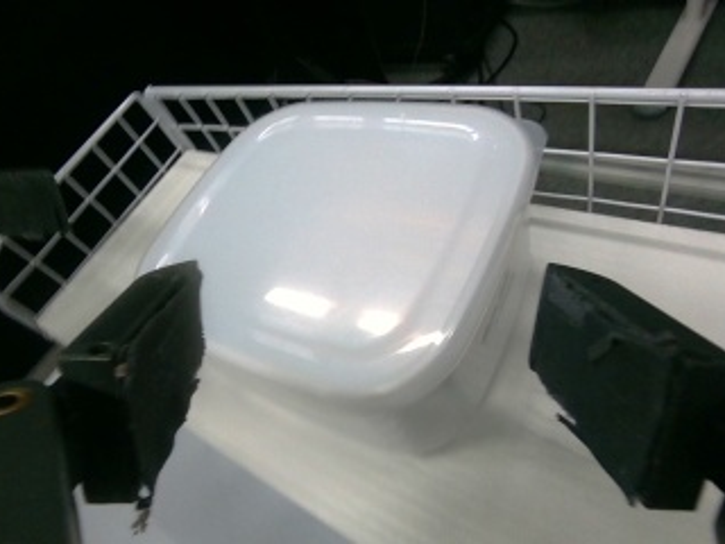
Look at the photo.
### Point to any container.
361,227

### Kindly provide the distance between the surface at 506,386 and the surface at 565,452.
About 2.8 centimeters.

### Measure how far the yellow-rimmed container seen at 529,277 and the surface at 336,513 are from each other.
I don't see the yellow-rimmed container anywhere in the frame.

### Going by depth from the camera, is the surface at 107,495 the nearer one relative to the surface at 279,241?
Yep

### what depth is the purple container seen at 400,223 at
I can't find the purple container in this picture.

